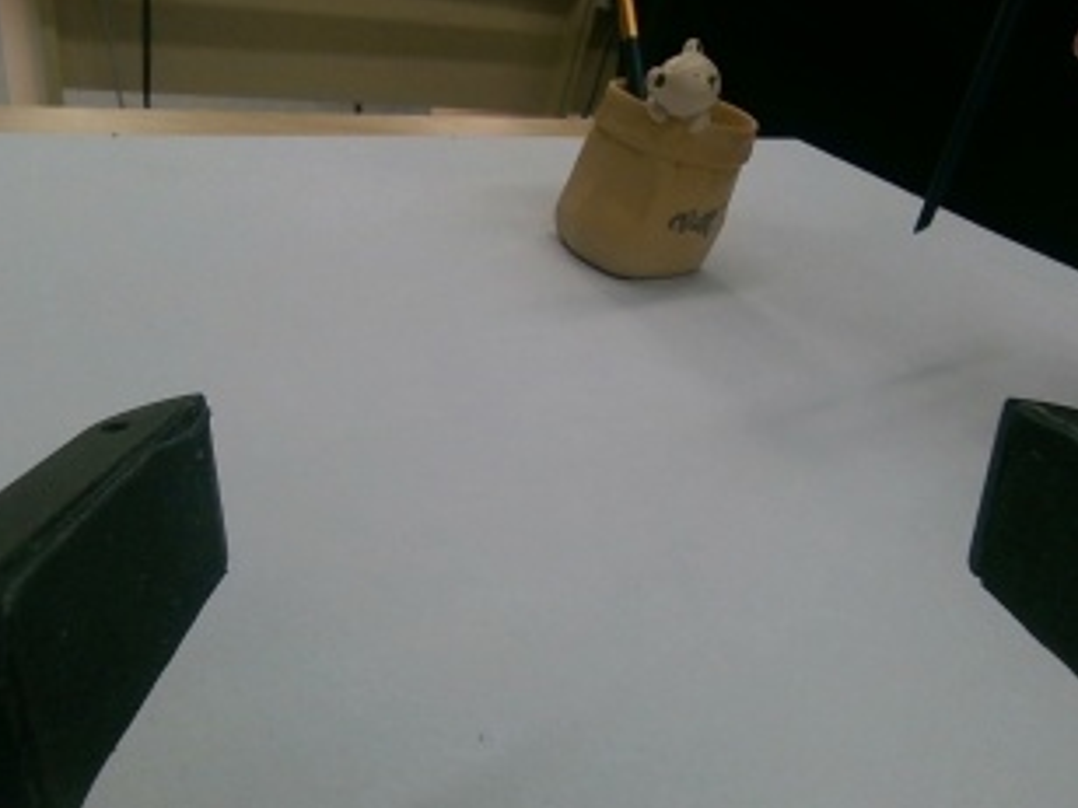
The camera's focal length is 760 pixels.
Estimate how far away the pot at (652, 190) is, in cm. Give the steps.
Physical span: about 7.4 cm
Edge pixels: (613, 274), (680, 120)
Span in the image = sqrt((680 - 613)^2 + (274 - 120)^2) = 168 px
Distance from the camera = focal length * physical span / span in the image = 760 * 7.4 / 168 = 33.5 cm
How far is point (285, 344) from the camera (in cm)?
25.8
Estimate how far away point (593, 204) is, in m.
0.358
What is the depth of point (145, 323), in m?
0.248
